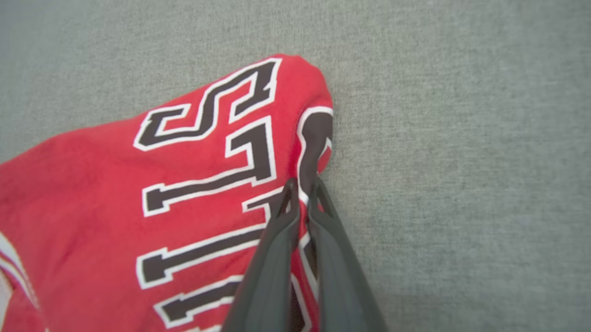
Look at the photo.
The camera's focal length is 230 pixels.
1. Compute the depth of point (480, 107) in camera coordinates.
Looks like 3.6 inches.
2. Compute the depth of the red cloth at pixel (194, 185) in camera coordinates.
Looks like 4.4 inches.
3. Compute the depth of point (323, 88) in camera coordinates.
Looks like 4.0 inches.
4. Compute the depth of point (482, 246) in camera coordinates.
Looks like 3.3 inches.
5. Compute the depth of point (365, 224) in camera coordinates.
Looks like 3.7 inches.
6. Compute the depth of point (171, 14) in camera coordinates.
Looks like 5.4 inches.
